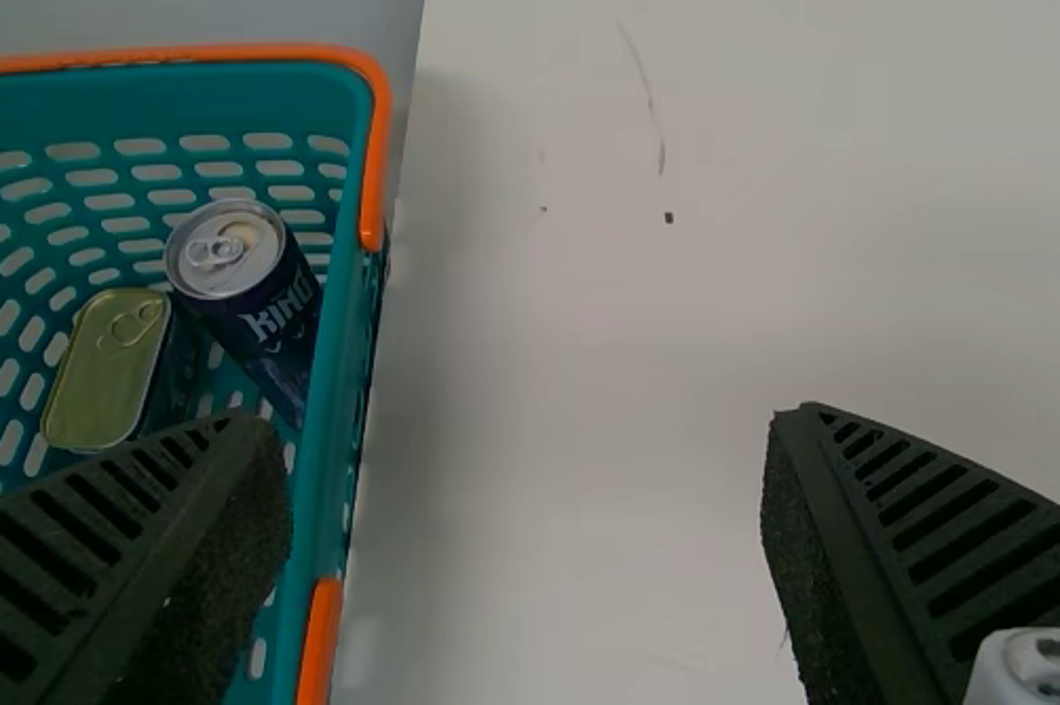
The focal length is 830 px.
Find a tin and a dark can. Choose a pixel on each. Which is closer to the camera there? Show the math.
Tin: at (127, 366), depth ~ 46.3 cm
Dark can: at (235, 262), depth ~ 36.4 cm
Comparison: 36.4 < 46.3
Closer to the camera: dark can
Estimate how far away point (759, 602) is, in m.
0.303
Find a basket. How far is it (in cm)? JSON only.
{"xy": [53, 167], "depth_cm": 42.8}
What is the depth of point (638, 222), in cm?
38.2
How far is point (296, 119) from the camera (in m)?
0.402
